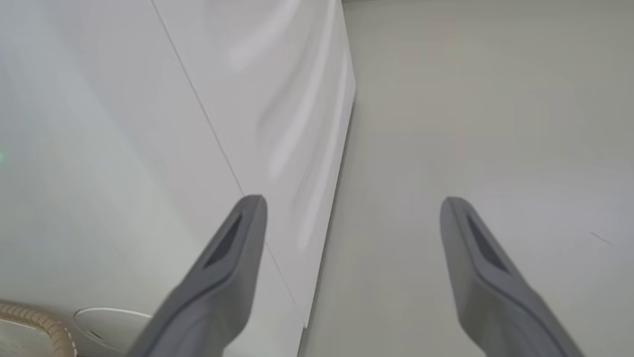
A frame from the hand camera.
What's the z-distance of the washing machine at (x=37, y=40) from the camera? Approximately 16.4 cm.
Tell me the distance from the camera to point (x=477, y=98). It's about 63.9 cm away.
What's the z-distance of point (x=437, y=352) from the camera? About 39.8 cm from the camera.
How far is point (x=197, y=105) from where the picture was taken? Approximately 23.9 cm.
For this image, determine the depth of point (x=280, y=230). I'd estimate 35.7 cm.
Give me the range from the camera to point (x=467, y=23). About 79.6 cm from the camera.
how far away is point (x=224, y=66) from the camera in this shot I'd estimate 26.8 cm.
